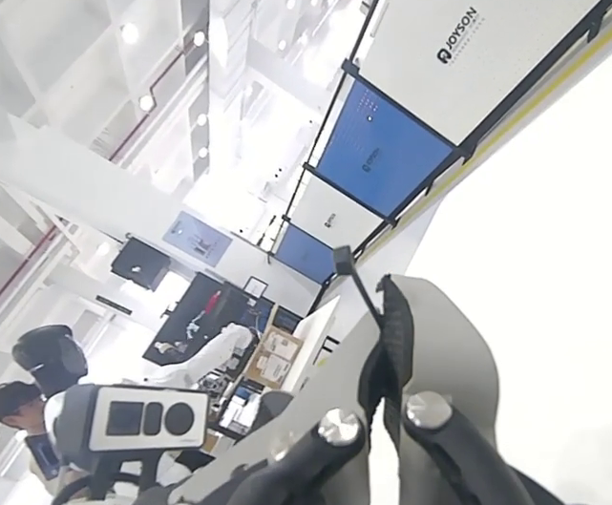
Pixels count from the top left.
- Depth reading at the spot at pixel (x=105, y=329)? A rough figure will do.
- 6.4 m
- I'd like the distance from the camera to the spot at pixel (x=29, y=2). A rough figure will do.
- 5.4 m
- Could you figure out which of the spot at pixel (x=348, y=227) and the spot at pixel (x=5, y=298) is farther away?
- The spot at pixel (x=5, y=298)
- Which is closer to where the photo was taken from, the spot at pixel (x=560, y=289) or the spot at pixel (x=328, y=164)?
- The spot at pixel (x=560, y=289)
